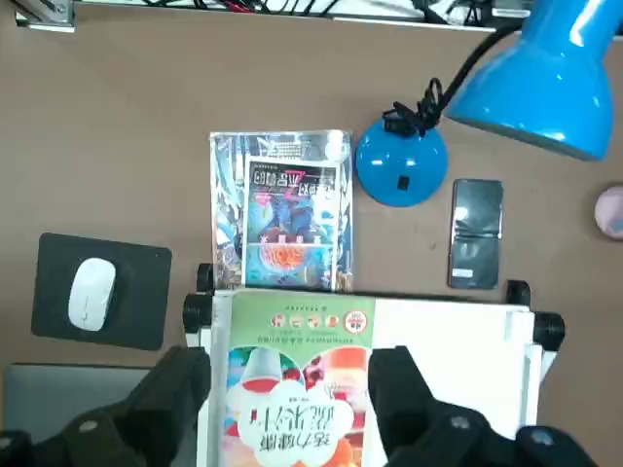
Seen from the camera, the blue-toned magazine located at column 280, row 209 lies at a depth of 549 millimetres.
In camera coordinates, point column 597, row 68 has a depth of 233 millimetres.
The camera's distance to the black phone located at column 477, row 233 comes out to 574 millimetres.
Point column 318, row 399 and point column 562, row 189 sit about 480 millimetres from each other.
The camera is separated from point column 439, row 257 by 581 millimetres.
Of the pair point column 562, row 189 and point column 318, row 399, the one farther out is point column 562, row 189.
